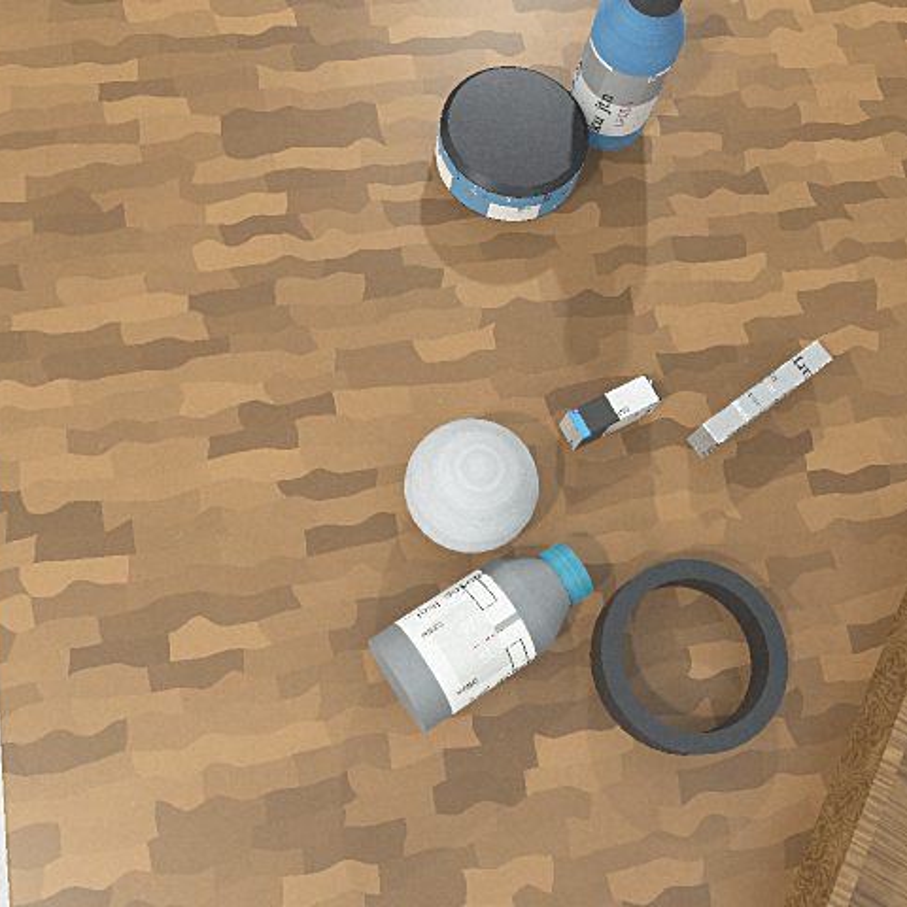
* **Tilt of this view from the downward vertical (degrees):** 18
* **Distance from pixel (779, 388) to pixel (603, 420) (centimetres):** 10
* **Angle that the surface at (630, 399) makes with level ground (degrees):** 1
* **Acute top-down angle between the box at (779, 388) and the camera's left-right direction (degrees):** 37
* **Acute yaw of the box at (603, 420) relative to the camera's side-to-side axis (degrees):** 28
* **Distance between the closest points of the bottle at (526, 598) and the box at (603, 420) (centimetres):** 6
